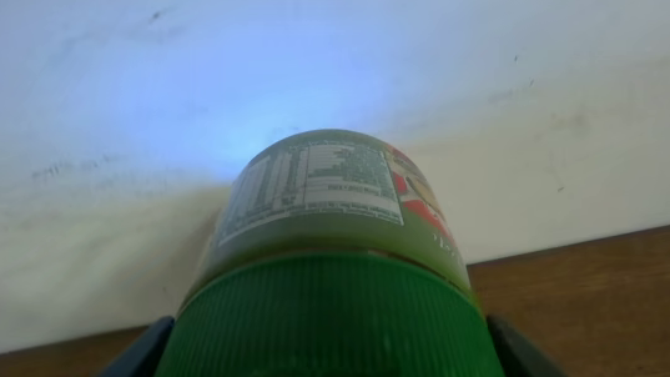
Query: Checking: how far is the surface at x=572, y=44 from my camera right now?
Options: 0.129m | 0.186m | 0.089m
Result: 0.186m
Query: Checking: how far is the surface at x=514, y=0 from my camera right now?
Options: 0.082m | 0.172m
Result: 0.172m
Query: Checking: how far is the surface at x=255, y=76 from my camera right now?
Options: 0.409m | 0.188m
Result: 0.188m
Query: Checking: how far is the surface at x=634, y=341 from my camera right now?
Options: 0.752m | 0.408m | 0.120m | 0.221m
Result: 0.221m
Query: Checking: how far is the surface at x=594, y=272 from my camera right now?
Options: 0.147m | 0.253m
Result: 0.253m
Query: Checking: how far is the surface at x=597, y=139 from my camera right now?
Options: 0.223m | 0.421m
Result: 0.223m
